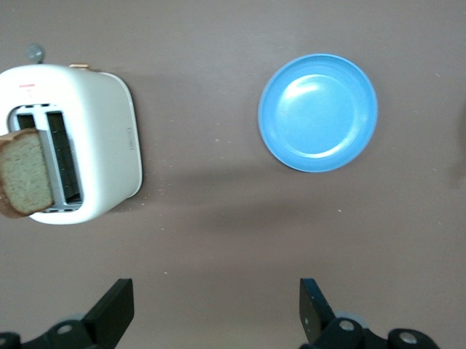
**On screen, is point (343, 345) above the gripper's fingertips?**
No

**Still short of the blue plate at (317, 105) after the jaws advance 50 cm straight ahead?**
No

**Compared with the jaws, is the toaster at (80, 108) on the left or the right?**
left

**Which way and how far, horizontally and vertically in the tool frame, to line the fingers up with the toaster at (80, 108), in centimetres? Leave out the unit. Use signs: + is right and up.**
(-19.2, 13.4)

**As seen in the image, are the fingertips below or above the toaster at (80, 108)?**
Below

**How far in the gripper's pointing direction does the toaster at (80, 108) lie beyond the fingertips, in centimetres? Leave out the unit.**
21.4

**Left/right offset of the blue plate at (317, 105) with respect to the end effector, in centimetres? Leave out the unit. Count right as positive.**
15.4

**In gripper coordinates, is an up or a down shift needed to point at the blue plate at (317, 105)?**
up

